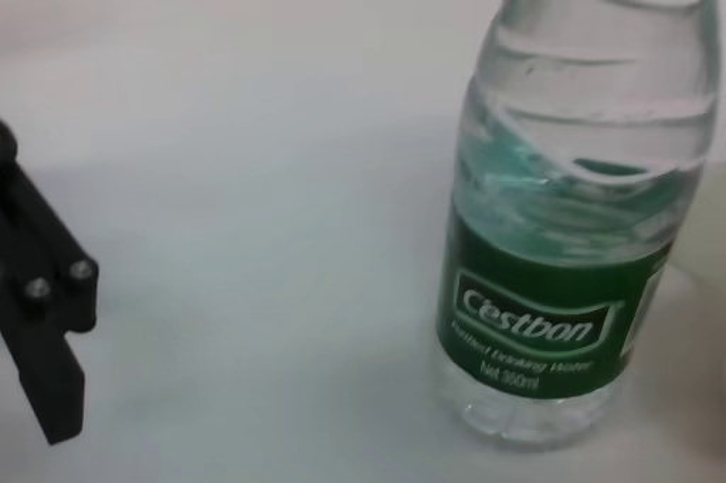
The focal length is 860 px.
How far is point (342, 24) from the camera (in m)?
0.461
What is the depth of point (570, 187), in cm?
19.9
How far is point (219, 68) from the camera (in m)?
0.436
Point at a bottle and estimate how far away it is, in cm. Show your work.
Pixel: (570, 254)
Opposite edges: (452, 203), (678, 231)
Span in pixels = sqrt((678 - 452)**2 + (231 - 203)**2) = 228 px
Physical span ~ 5.5 cm
Depth = focal length * physical span / span in pixels = 860 * 5.5 / 228 = 20.7 cm
